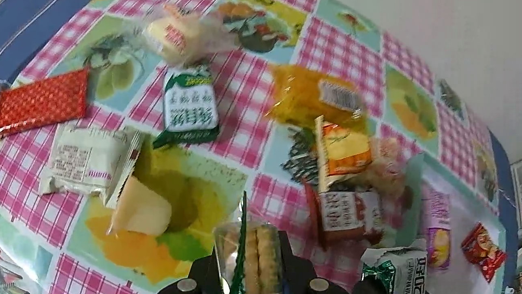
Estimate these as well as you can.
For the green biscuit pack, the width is 0.04 meters.
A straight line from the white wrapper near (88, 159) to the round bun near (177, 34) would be 0.12 meters long.
